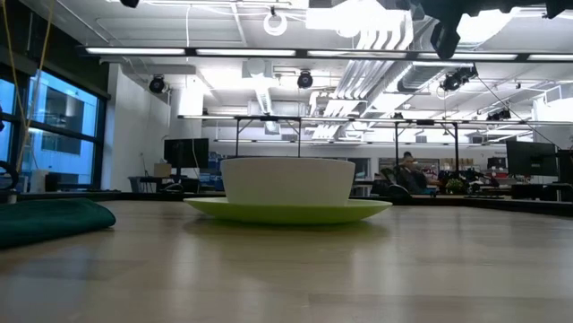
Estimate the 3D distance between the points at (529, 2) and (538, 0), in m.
0.010
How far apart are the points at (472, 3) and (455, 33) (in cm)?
4.8
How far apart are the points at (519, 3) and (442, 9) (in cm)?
10.2
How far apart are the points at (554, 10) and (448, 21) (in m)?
0.136
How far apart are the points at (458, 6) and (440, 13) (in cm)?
3.4
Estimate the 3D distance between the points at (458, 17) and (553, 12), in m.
0.118
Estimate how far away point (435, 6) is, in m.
0.395
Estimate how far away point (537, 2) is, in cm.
39.3
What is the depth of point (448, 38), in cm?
45.2
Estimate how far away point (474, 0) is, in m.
0.386
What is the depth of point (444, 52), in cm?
44.3
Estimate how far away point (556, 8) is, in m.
0.387
